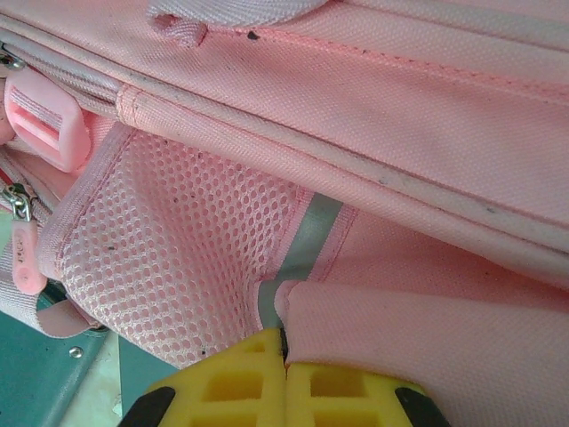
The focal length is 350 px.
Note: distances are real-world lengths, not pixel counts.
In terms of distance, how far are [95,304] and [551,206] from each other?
0.115 metres

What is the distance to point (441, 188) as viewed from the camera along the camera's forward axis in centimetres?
7.4

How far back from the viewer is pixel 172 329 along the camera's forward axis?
3.84 inches

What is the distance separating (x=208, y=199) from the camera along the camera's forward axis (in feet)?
0.348

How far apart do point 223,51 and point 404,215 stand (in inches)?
2.39

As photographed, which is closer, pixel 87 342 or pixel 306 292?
pixel 306 292

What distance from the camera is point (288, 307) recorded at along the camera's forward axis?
0.079 meters

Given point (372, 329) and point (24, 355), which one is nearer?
point (372, 329)

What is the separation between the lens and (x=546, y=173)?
69mm

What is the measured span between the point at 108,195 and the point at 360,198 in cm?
7.5

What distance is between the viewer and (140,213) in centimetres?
10.5

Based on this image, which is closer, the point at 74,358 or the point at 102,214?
the point at 102,214

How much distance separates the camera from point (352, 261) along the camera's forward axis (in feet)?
0.311

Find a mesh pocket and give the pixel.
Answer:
(169, 249)

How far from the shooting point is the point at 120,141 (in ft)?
0.351

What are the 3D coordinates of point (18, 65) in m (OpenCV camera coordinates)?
(-0.094, -0.054, 0.123)

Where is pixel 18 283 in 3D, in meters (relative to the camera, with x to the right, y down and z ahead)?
(-0.104, 0.026, 0.135)
